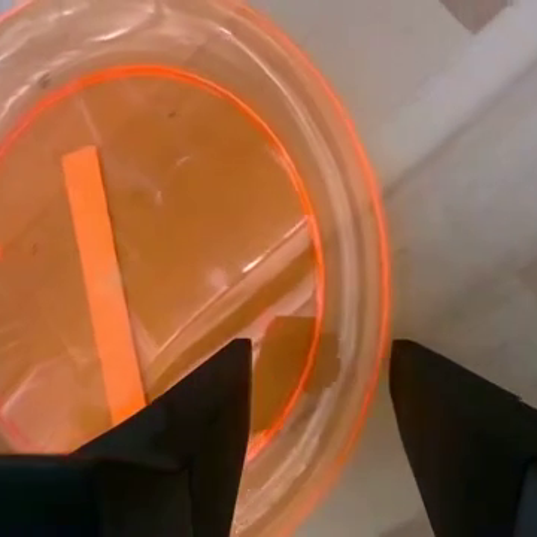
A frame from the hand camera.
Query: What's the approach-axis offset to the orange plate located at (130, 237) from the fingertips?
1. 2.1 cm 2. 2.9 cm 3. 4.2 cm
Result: 3.
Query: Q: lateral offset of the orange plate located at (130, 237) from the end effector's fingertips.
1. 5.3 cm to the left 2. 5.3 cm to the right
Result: 1.
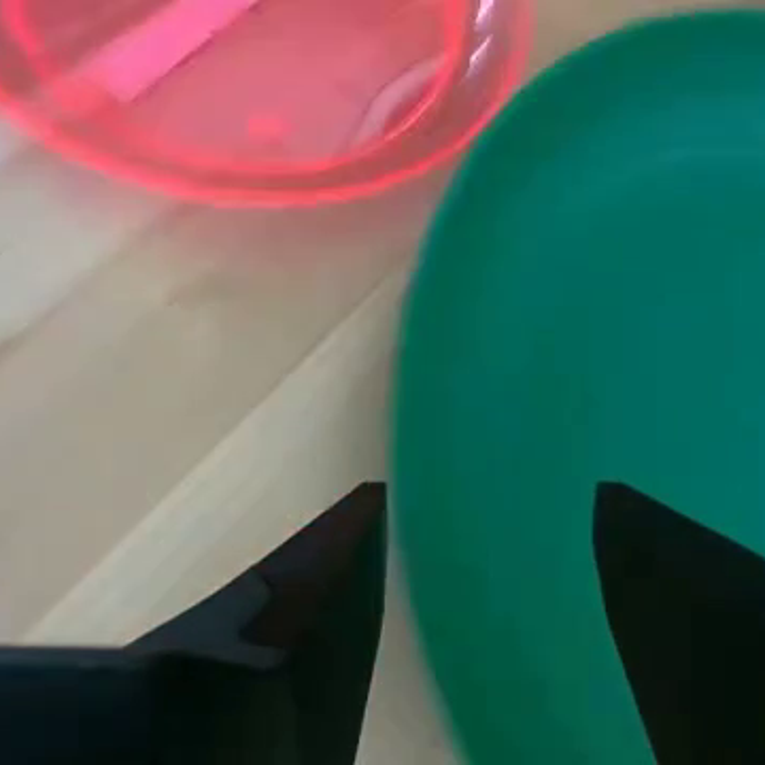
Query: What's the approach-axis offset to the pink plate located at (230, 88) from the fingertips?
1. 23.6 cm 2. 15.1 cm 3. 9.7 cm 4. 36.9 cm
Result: 3.
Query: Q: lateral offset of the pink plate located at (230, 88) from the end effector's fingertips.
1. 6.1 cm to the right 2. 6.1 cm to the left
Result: 2.
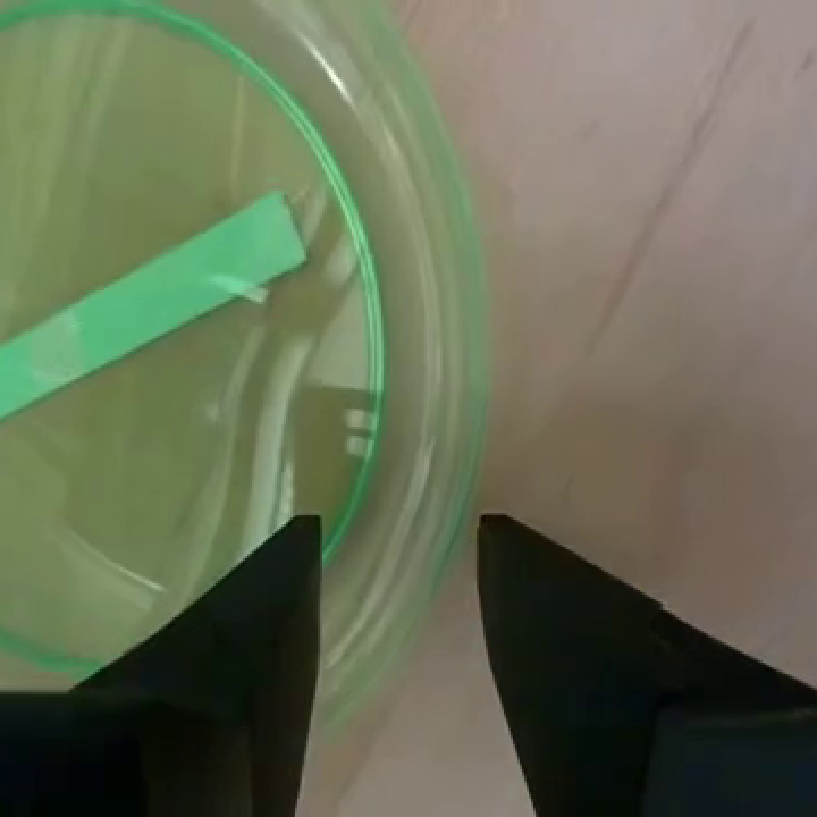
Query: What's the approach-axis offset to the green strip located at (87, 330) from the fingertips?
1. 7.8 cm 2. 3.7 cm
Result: 2.
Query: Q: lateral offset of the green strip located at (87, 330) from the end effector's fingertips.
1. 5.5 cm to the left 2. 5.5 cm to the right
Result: 1.
